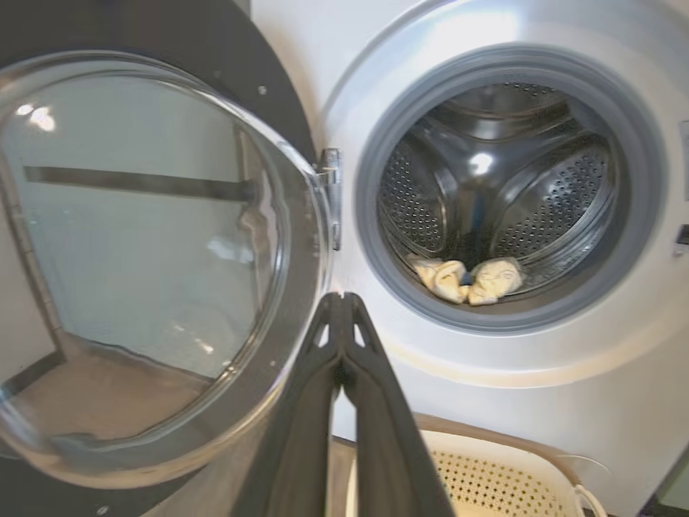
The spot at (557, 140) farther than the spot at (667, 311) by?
In this image, the spot at (557, 140) is behind the spot at (667, 311) by roughly 0.216 m.

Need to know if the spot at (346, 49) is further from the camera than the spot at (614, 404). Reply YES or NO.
NO.

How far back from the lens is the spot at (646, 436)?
The spot at (646, 436) appears at a camera distance of 0.450 m.

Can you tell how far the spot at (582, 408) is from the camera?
The depth of the spot at (582, 408) is 0.461 m.

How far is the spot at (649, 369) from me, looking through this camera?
As far as I can tell, the spot at (649, 369) is 0.409 m from the camera.

